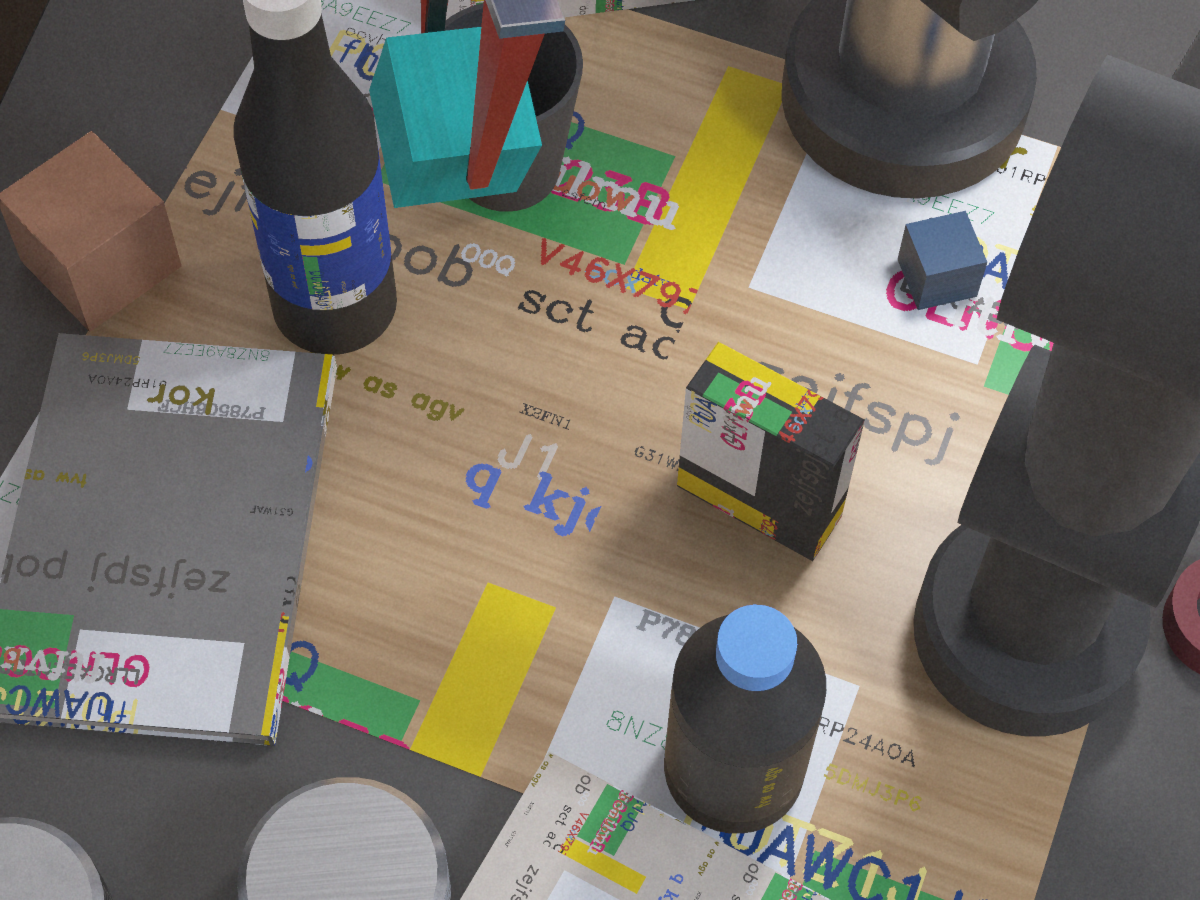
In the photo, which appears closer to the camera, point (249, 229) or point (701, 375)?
point (701, 375)

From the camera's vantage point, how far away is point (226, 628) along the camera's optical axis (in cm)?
96.5

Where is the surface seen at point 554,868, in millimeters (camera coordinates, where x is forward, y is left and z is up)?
(915, 19, -173)

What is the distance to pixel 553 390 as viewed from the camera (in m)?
1.038

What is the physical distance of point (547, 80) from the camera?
3.512ft

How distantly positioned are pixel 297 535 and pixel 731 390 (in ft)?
0.682

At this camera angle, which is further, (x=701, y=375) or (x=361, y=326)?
(x=361, y=326)

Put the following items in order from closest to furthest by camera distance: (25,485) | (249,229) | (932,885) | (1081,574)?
(1081,574)
(932,885)
(25,485)
(249,229)

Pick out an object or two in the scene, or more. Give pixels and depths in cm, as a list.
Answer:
- bottle [743, 720]: 84.6 cm

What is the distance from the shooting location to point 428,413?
1.031 m

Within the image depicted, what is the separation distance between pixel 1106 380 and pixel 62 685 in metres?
0.511

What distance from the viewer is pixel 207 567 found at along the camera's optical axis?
97.9 cm

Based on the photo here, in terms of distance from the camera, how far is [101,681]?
95.2 cm

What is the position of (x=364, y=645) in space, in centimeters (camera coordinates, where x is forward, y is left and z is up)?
(97.5, 10.4, -8.6)

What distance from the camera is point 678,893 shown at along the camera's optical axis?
35.84 inches

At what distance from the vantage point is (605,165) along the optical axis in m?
1.100

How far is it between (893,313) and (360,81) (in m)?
0.296

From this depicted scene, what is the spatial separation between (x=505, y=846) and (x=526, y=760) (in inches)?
1.76
